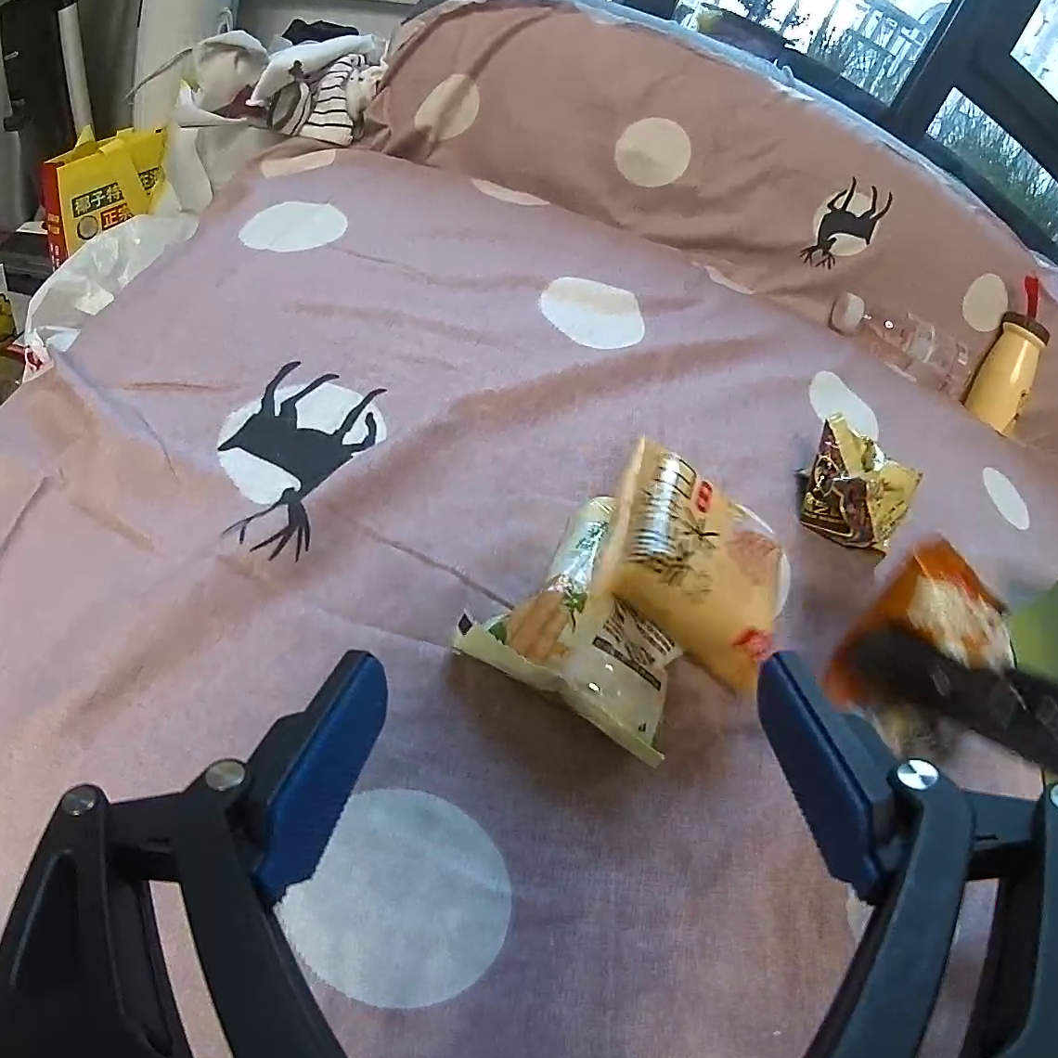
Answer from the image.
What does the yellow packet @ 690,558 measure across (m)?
0.074 m.
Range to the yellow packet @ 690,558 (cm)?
19.5 cm.
